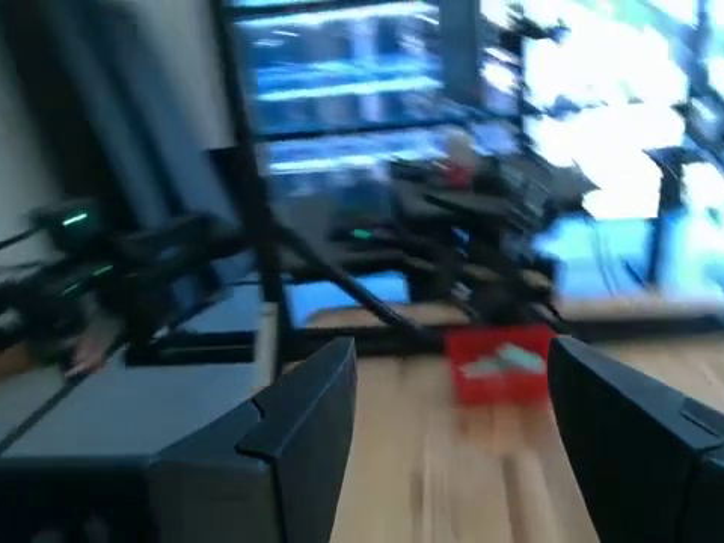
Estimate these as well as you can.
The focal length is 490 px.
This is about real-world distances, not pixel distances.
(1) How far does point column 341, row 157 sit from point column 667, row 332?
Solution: It comes to 88.4 inches.
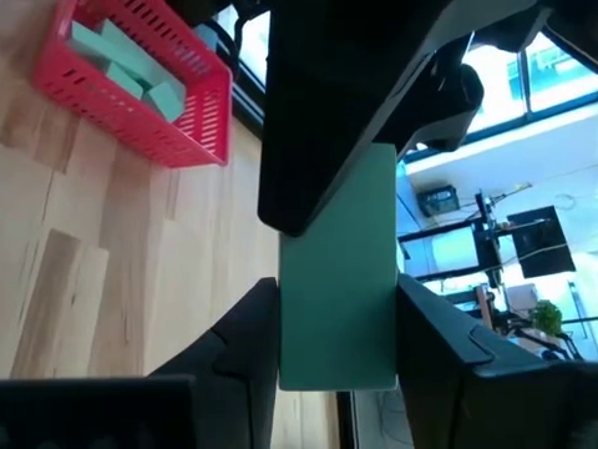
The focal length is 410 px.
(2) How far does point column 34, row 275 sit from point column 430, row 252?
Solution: It comes to 172.3 inches.
